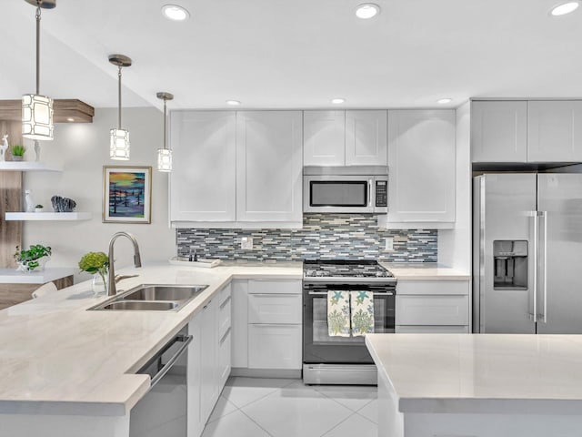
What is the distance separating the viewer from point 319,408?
262cm

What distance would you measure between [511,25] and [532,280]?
1.84 m

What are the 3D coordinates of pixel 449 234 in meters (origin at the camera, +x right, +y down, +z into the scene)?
(1.43, 0.14, 3.37)

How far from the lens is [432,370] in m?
1.15

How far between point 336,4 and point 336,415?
8.00 feet

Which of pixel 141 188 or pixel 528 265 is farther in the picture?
pixel 141 188

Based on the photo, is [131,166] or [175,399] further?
[131,166]

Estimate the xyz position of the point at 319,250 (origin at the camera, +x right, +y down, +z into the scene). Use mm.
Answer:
(282, 318, 3674)

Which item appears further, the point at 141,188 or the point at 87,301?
the point at 141,188

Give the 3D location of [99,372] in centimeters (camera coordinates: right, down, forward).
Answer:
(-59, 47, 114)

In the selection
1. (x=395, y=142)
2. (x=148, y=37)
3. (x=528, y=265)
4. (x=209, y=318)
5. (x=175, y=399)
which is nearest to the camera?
(x=175, y=399)

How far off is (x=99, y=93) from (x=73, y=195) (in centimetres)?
109

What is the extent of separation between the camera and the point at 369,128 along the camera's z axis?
3293 millimetres

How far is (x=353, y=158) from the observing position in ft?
10.8

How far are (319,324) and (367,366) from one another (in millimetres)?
495

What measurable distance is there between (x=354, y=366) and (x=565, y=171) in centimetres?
252

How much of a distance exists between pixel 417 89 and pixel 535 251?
147 centimetres

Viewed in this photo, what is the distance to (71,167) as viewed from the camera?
3773 mm

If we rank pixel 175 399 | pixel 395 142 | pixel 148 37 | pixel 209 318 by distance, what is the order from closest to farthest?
pixel 175 399
pixel 148 37
pixel 209 318
pixel 395 142

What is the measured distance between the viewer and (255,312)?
301 cm

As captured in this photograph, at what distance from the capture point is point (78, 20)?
5.80 feet

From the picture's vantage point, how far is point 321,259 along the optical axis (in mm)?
3672

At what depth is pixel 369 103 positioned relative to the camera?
3.12m
